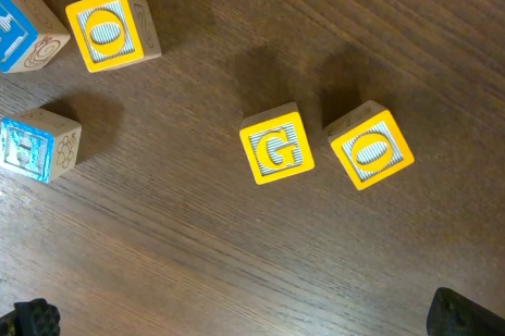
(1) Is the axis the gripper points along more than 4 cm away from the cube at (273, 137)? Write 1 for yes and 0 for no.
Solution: 0
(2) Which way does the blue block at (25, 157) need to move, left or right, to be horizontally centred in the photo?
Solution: Right.
